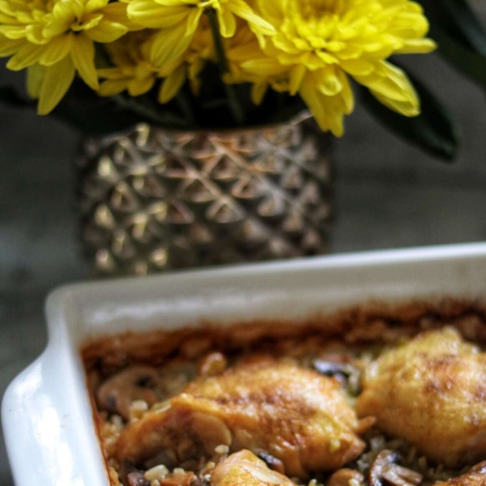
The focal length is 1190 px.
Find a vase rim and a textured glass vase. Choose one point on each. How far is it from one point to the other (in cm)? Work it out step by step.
Vase rim: pixel (208, 131), depth ≈ 51.1 cm
Textured glass vase: pixel (204, 198), depth ≈ 53.1 cm
Difference in the image plane ≈ 2.8 cm
Depth difference = 53.1 - 51.1 = 2.0 cm
Straight-line distance = sqrt(difference in the image plane^2 + depth difference^2) = sqrt(2.8^2 + 2.0^2) = 3.4 cm
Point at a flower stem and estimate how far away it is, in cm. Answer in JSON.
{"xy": [224, 67], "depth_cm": 46.7}
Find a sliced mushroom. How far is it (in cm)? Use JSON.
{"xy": [128, 390], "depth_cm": 48.0}
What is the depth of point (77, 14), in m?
0.430
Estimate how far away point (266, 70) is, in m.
0.451
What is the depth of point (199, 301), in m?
0.499
